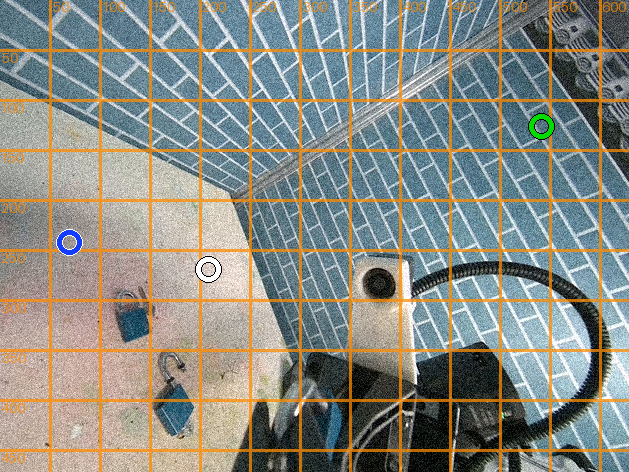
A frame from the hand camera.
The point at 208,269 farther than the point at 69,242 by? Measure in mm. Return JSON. {"estimate_mm": 244}
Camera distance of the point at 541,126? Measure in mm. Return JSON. {"estimate_mm": 707}
